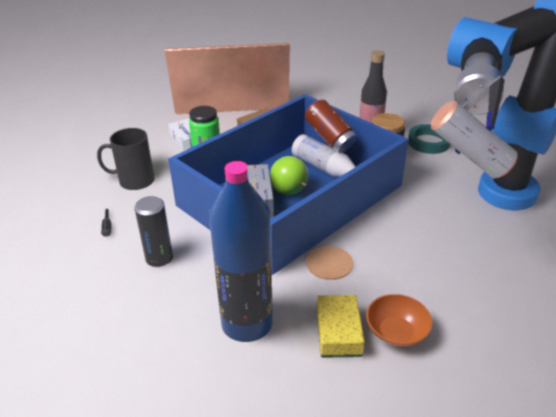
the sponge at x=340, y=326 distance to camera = 0.896 m
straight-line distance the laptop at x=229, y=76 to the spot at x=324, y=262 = 0.633 m
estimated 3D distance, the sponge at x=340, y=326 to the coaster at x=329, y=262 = 0.185 m
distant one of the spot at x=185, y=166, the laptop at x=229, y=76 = the laptop at x=229, y=76
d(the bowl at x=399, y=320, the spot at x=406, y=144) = 0.408 m
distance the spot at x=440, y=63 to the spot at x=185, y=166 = 1.026 m
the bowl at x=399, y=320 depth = 0.948 m
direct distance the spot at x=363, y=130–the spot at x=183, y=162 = 0.402 m
